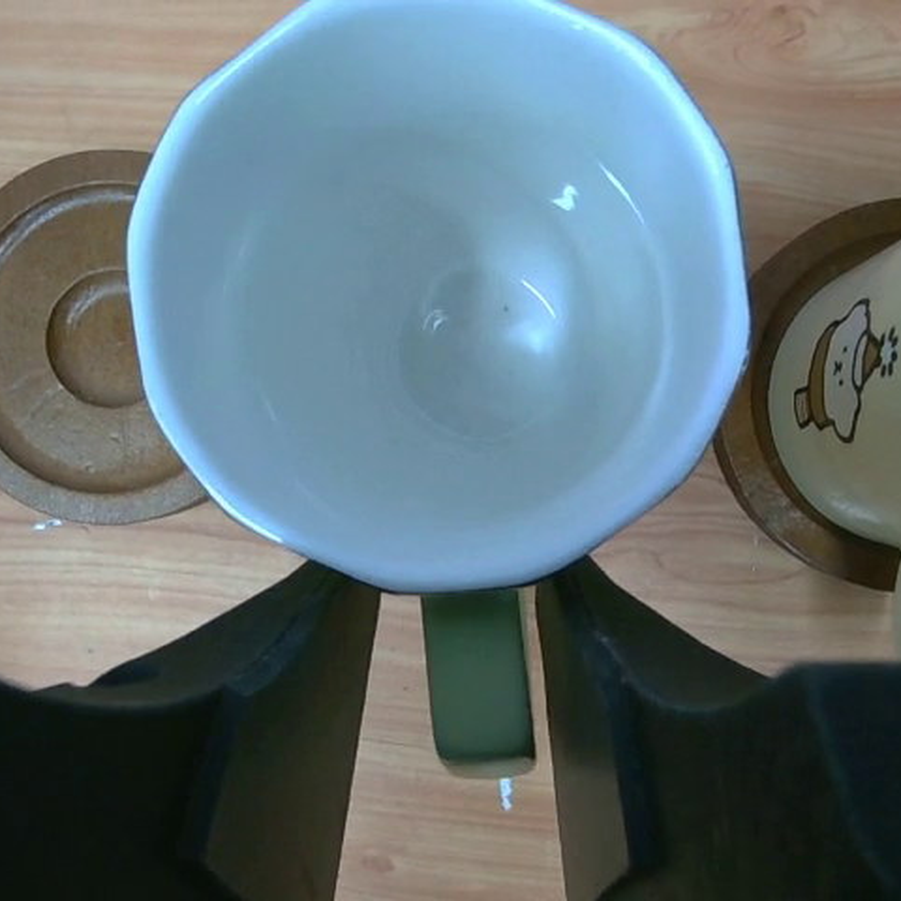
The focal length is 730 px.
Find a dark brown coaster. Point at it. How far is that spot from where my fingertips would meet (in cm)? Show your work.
Where the fingertips would meet: pixel (456, 541), depth ≈ 14.9 cm
Dark brown coaster: pixel (36, 380), depth ≈ 21.4 cm
Forward = object depth − fingertip depth = 21.4 − 14.9 = 6.5 cm
Right of the fingertips ≈ -12.7 cm
Down from the fingertips ≈ -3.9 cm
Total distance = √(forward² + right² + down²) = √(6.5² + (-12.7)² + (-3.9)²) = 14.8 cm
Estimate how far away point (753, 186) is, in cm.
21.1
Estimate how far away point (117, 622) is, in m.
0.220
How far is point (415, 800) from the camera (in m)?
0.215
